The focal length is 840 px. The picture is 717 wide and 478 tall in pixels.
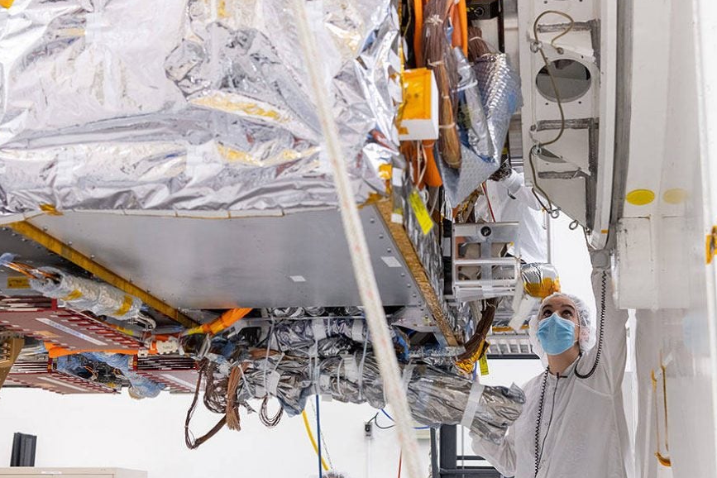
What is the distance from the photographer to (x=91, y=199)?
156cm

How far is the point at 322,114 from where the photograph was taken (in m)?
1.03

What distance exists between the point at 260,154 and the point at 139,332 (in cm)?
146

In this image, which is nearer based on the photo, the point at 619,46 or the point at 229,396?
the point at 619,46

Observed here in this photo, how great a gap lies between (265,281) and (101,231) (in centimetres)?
54

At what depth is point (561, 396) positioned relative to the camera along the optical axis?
278cm

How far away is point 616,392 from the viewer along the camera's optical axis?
2681 mm

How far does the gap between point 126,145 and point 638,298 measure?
1.18m

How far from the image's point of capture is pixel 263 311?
116 inches

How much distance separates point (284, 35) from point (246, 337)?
6.05ft

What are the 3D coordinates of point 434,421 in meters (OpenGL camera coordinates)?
(0.25, -0.60, -2.75)

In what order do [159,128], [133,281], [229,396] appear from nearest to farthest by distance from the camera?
[159,128], [133,281], [229,396]

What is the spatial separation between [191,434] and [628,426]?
13.3 feet

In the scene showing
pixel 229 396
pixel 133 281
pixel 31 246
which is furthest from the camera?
pixel 229 396

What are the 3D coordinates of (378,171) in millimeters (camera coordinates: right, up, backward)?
(34, 117, -1459)

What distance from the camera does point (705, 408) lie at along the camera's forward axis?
1203 mm

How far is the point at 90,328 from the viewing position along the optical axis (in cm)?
252

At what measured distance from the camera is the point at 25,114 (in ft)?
5.06

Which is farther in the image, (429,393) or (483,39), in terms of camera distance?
(429,393)

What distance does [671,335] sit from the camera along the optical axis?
5.28ft

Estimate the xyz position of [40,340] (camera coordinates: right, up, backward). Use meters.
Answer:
(-1.10, -0.35, -2.92)

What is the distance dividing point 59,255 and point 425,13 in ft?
3.39

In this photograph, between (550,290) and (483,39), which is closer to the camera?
(483,39)
